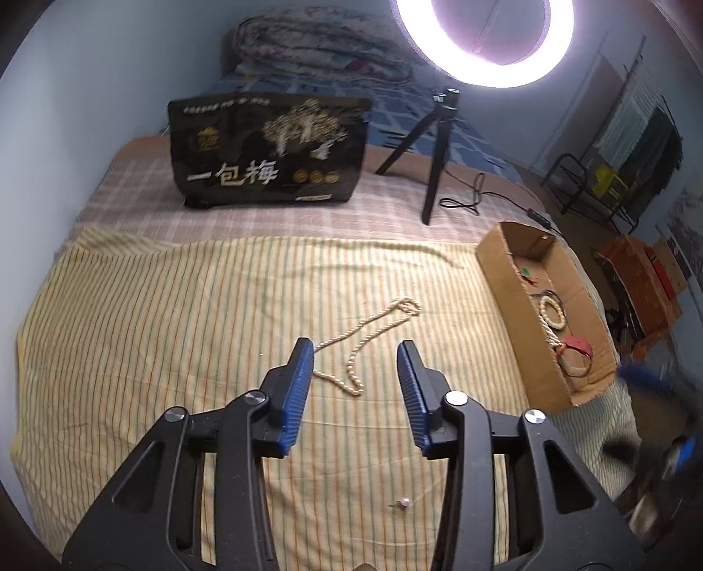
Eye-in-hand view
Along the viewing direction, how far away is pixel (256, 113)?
23.6 cm
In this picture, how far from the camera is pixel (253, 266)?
26.9 cm
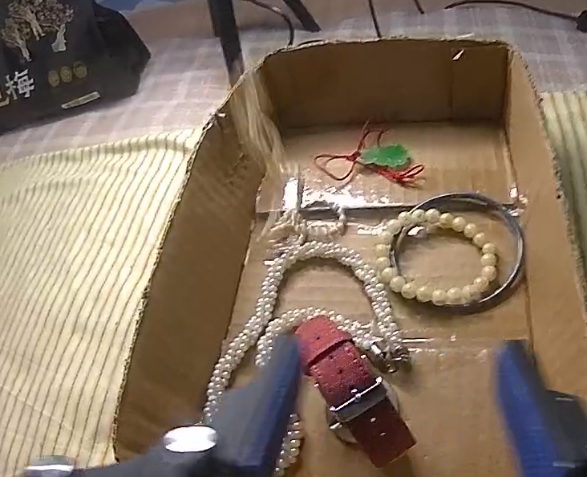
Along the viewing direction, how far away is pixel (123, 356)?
27.1 cm
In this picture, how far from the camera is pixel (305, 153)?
32.0 cm
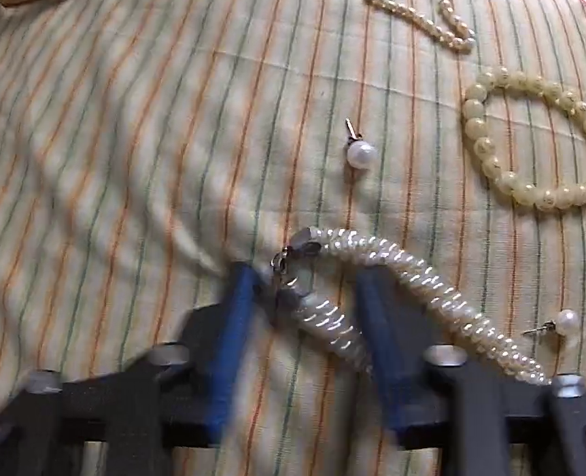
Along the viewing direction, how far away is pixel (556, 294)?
11.5 cm
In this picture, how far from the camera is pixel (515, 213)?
12.3 cm
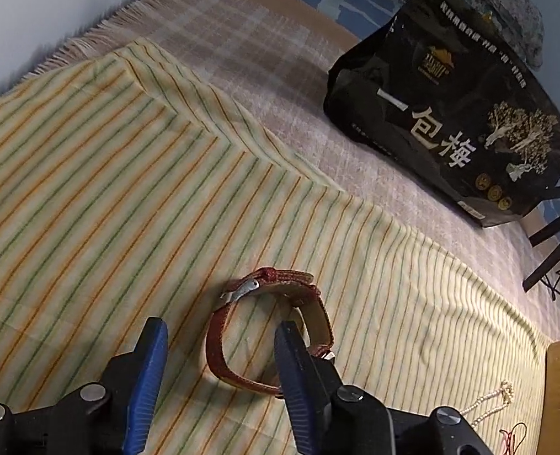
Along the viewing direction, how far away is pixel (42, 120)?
14.0 cm
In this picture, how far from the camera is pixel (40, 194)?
12.8 cm
